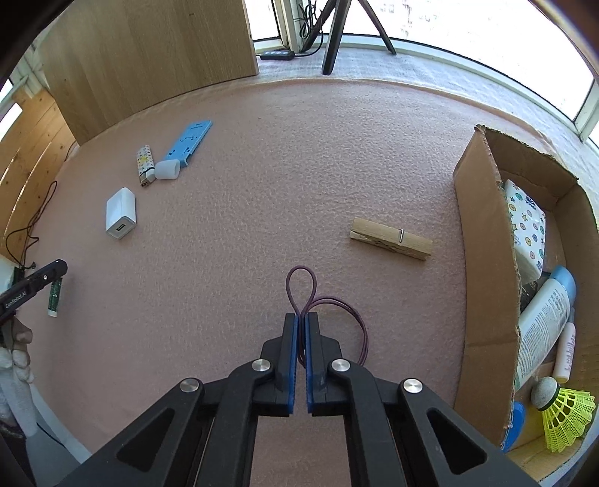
1. narrower than 4 cm, the clothespin?
Options: Yes | No
Yes
2. Length of the straight line joining the cardboard box at (x=483, y=270) and the clothespin at (x=390, y=240)?
Options: 2.6 cm | 6.9 cm | 11.0 cm | 4.3 cm
6.9 cm
